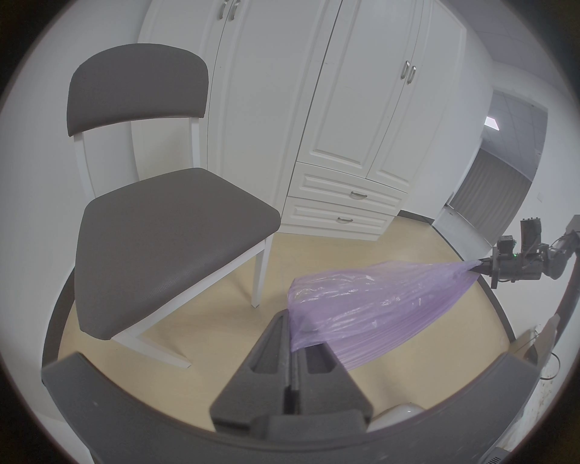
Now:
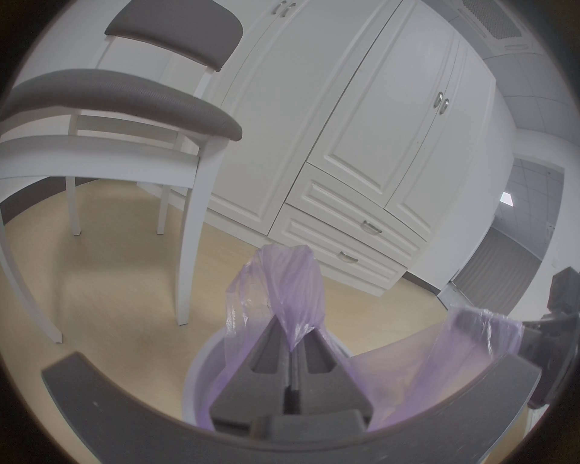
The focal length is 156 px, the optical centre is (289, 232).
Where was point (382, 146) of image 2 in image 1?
[356, 130]
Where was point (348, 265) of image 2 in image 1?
[346, 225]
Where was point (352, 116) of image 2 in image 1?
[327, 112]
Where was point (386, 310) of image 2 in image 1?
[383, 250]
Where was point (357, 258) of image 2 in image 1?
[351, 218]
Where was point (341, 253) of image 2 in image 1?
[338, 218]
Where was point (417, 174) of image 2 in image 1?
[390, 144]
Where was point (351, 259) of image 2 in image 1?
[347, 221]
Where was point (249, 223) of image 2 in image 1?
hidden
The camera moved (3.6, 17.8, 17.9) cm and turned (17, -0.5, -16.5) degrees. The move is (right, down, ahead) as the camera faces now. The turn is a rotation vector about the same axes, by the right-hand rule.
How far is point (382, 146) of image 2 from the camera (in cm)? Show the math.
Same point in image 1: (356, 130)
Lens distortion: too large to triangulate
Estimated depth ≈ 52.1 cm
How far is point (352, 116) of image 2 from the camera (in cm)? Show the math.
Same point in image 1: (327, 112)
Lens distortion: too large to triangulate
Estimated depth ≈ 48.2 cm
